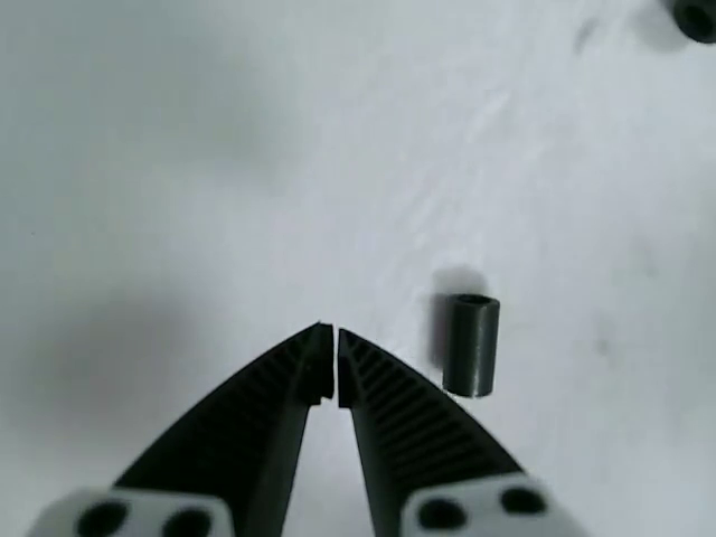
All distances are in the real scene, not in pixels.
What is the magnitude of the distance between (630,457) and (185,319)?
0.175 metres

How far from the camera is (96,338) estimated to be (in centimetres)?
18.8

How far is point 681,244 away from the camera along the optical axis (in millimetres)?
177

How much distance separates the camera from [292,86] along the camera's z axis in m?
0.171

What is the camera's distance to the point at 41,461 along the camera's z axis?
198 millimetres

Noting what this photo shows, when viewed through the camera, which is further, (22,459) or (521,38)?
(22,459)

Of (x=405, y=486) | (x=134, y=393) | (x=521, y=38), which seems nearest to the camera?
(x=405, y=486)

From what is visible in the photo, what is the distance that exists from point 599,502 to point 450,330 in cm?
9.3

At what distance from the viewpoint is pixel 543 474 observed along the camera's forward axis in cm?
19.4

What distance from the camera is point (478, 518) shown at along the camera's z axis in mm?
72

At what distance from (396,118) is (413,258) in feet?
0.160

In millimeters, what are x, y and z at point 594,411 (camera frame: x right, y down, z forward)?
(87, 53, 189)

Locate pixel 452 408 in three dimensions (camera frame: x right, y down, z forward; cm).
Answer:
(1.8, 2.8, 10.1)

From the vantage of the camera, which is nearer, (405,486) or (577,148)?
(405,486)

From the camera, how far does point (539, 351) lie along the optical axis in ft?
0.606

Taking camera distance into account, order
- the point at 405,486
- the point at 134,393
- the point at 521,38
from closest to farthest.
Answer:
the point at 405,486
the point at 521,38
the point at 134,393

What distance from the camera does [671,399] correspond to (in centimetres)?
18.7

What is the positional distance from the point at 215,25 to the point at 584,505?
0.723 ft

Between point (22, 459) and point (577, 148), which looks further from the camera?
point (22, 459)

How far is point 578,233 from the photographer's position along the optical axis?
0.177 metres

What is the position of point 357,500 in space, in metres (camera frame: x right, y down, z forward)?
(-0.001, 0.091, 0.198)

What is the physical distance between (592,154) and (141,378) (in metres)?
0.181

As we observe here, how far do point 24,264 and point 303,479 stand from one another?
0.131m
